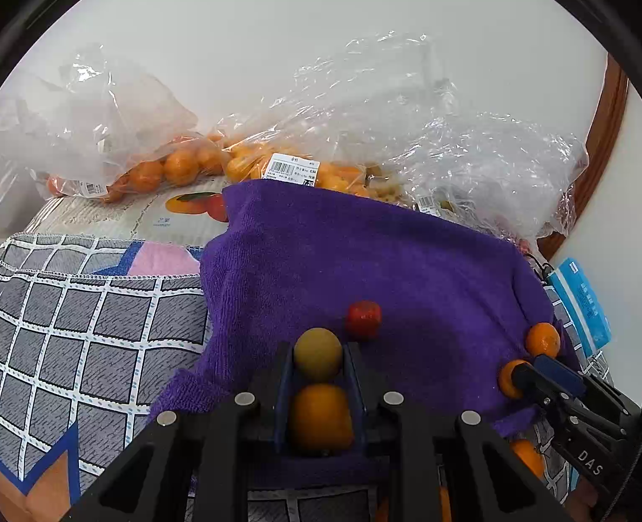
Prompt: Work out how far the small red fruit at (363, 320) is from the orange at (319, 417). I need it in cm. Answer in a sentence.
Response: The real-world distance between the small red fruit at (363, 320) and the orange at (319, 417) is approximately 7 centimetres.

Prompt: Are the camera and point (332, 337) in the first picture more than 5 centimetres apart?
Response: Yes.

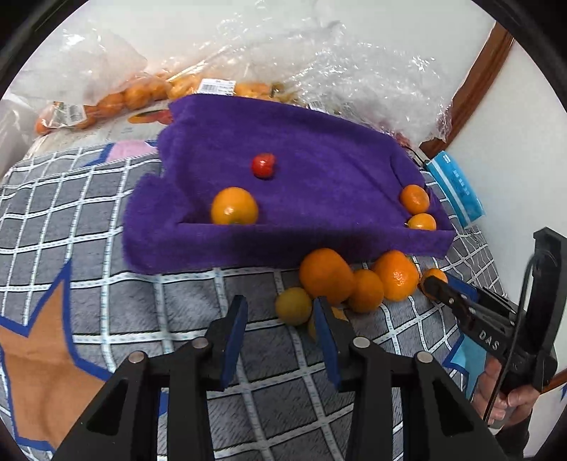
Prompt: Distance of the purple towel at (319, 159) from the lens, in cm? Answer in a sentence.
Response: In this image, the depth of the purple towel at (319, 159) is roughly 25 centimetres.

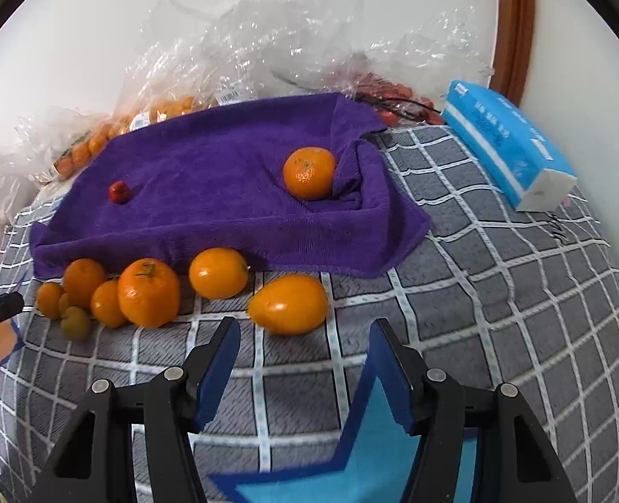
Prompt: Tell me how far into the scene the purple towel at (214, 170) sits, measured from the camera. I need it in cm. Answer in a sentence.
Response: Looking through the camera, the purple towel at (214, 170) is about 24 centimetres away.

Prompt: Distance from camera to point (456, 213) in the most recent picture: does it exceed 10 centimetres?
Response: Yes.

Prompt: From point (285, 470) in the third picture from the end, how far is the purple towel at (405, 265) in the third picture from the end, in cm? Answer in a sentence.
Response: Point (285, 470) in the third picture from the end and the purple towel at (405, 265) in the third picture from the end sit about 20 centimetres from each other.

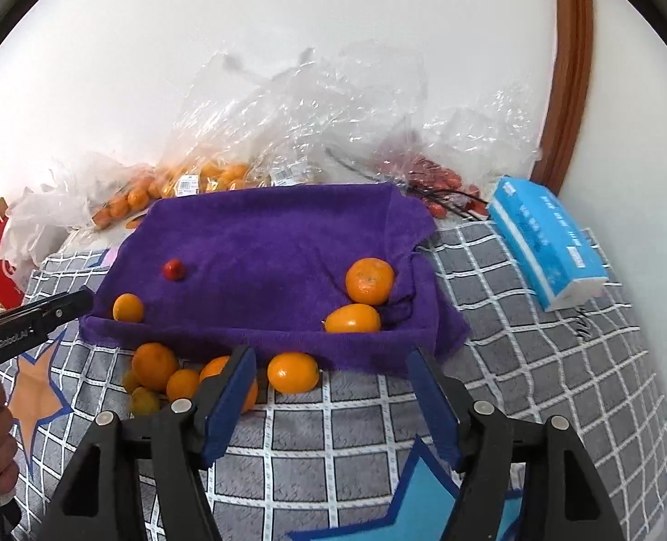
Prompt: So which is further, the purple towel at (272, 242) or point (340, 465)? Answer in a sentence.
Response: Comparing how far the purple towel at (272, 242) and point (340, 465) are from the camera, the farther is the purple towel at (272, 242).

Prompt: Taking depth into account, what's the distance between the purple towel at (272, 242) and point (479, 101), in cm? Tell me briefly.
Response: Straight-line distance, the purple towel at (272, 242) to point (479, 101): 42 centimetres.

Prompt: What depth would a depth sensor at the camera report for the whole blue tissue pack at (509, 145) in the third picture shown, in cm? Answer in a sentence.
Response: The estimated depth of the whole blue tissue pack at (509, 145) in the third picture shown from the camera is 17 centimetres.

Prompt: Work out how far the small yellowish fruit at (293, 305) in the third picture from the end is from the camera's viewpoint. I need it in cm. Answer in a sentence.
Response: The camera is separated from the small yellowish fruit at (293, 305) in the third picture from the end by 13 centimetres.

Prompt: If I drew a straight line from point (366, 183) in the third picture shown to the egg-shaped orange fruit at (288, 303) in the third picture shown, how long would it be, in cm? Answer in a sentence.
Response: The distance separating point (366, 183) in the third picture shown and the egg-shaped orange fruit at (288, 303) in the third picture shown is roughly 10 centimetres.

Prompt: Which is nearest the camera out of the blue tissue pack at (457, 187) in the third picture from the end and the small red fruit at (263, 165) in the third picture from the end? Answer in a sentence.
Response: In the depth comparison of the blue tissue pack at (457, 187) in the third picture from the end and the small red fruit at (263, 165) in the third picture from the end, the closer one is the small red fruit.

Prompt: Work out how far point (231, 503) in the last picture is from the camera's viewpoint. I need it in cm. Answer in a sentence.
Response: The range from the camera to point (231, 503) in the last picture is 13 centimetres.

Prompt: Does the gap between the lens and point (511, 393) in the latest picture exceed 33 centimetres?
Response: No.

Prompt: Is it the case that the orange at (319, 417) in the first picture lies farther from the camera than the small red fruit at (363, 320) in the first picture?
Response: No.

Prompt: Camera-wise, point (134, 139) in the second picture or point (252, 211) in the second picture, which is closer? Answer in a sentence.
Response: For point (134, 139) in the second picture versus point (252, 211) in the second picture, closer to the camera is point (252, 211) in the second picture.

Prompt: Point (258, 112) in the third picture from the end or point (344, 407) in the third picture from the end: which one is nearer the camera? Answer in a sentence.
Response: Of point (258, 112) in the third picture from the end and point (344, 407) in the third picture from the end, the one in front from the camera's view is point (344, 407) in the third picture from the end.

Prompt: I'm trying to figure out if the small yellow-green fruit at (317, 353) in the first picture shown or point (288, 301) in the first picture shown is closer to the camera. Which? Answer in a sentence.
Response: Weighing the small yellow-green fruit at (317, 353) in the first picture shown against point (288, 301) in the first picture shown for camera distance, the nearer is the small yellow-green fruit at (317, 353) in the first picture shown.

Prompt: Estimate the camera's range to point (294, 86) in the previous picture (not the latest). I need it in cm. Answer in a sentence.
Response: Seen from the camera, point (294, 86) in the previous picture (not the latest) lies at a depth of 29 centimetres.

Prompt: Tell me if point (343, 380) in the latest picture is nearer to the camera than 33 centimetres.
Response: Yes.

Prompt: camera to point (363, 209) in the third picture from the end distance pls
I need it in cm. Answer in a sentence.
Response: Measured from the camera, point (363, 209) in the third picture from the end is 23 centimetres away.

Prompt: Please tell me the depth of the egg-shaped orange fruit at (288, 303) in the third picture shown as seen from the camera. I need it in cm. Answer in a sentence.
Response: The picture puts the egg-shaped orange fruit at (288, 303) in the third picture shown at a depth of 13 centimetres.

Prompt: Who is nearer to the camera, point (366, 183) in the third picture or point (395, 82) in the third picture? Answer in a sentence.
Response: Checking point (366, 183) in the third picture against point (395, 82) in the third picture, the one with less depth is point (366, 183) in the third picture.

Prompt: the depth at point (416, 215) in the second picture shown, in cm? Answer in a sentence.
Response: Measured from the camera, point (416, 215) in the second picture shown is 22 centimetres away.

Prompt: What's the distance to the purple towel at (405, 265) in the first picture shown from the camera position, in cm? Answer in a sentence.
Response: The purple towel at (405, 265) in the first picture shown has a depth from the camera of 23 centimetres.

